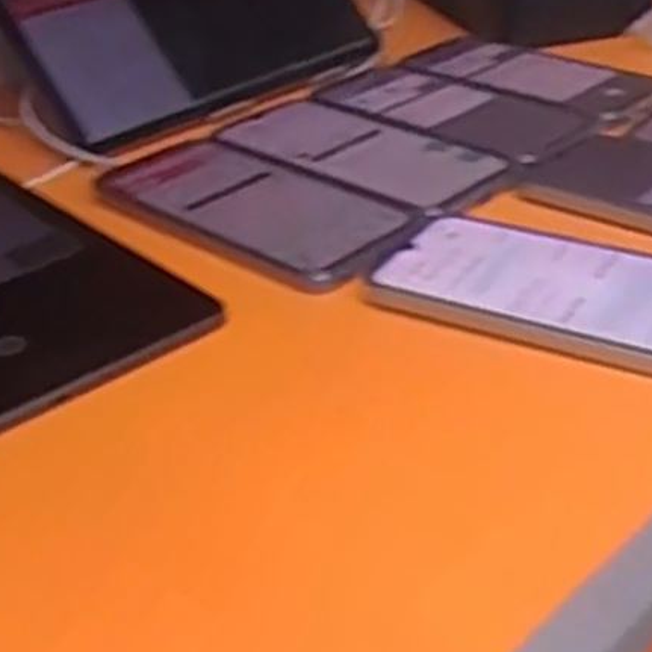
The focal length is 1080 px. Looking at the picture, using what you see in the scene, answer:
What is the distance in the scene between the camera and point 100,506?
0.395 m

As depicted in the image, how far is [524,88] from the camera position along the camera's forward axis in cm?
65.6

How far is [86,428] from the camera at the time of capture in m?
0.406

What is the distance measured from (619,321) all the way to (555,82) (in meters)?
0.286

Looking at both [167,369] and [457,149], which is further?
[457,149]

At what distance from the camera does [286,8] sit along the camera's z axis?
0.721 metres

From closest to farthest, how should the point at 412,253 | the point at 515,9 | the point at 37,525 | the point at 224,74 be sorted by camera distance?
1. the point at 37,525
2. the point at 412,253
3. the point at 224,74
4. the point at 515,9

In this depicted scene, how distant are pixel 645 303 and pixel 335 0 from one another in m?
0.395

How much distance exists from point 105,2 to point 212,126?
0.103m

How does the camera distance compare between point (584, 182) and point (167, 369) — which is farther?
point (584, 182)

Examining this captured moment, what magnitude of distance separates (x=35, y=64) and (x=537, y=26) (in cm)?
35.0

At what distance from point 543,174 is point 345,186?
0.338 feet

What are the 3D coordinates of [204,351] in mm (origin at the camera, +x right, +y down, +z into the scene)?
(-48, 10, 433)

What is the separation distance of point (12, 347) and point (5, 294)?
0.158 ft

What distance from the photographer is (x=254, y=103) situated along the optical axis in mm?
657

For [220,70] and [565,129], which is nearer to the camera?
[565,129]

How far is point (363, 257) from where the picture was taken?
481 millimetres

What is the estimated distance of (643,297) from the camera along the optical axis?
0.435 metres

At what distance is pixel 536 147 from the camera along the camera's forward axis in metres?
0.580

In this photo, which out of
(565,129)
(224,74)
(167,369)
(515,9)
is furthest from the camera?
(515,9)

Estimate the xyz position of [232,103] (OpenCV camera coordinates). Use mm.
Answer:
(-57, -136, 656)

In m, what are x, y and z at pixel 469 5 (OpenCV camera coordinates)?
(0.113, -0.252, 0.840)

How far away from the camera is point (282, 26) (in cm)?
71.3
